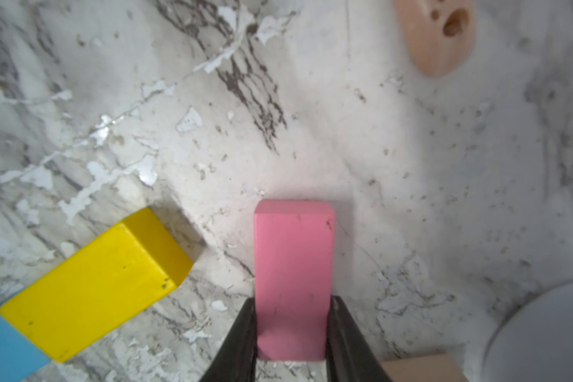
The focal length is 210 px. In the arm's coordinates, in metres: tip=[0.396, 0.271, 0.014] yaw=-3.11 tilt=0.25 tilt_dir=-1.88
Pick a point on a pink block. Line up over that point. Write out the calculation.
Pink block: at (295, 264)
Where the gripper would land: (288, 312)
Error right in the picture ≈ 0.002 m
Error up in the picture ≈ 0.028 m
Picture right, in the arm's axes = (cos(yaw), sin(yaw)) = (cos(-3.11), sin(-3.11)) = (-1.000, -0.032)
Picture up, in the arm's axes = (-sin(yaw), cos(yaw)) = (0.032, -1.000)
Move = error right × picture right + error up × picture up = 0.002 × (-1.000, -0.032) + 0.028 × (0.032, -1.000) = (-0.001, -0.028) m
Goal = tip + move = (0.396, 0.271) + (-0.001, -0.028) = (0.395, 0.243) m
Distance to move = √((-0.001)² + (-0.028)²) = 0.028 m
Lined up before moving (within 0.02 m)? 0.028 ≥ 0.02, so no
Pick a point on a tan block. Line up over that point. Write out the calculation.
Tan block: at (420, 368)
Where the gripper would land: (288, 312)
Error right in the picture ≈ 0.065 m
Error up in the picture ≈ -0.032 m
Picture right, in the arm's axes = (cos(yaw), sin(yaw)) = (cos(-3.11), sin(-3.11)) = (-1.000, -0.032)
Picture up, in the arm's axes = (-sin(yaw), cos(yaw)) = (0.032, -1.000)
Move = error right × picture right + error up × picture up = 0.065 × (-1.000, -0.032) + (-0.032) × (0.032, -1.000) = (-0.066, 0.030) m
Goal = tip + move = (0.396, 0.271) + (-0.066, 0.030) = (0.330, 0.301) m
Distance to move = √((-0.066)² + 0.030²) = 0.072 m
Lined up before moving (within 0.02 m)? 0.072 ≥ 0.02, so no
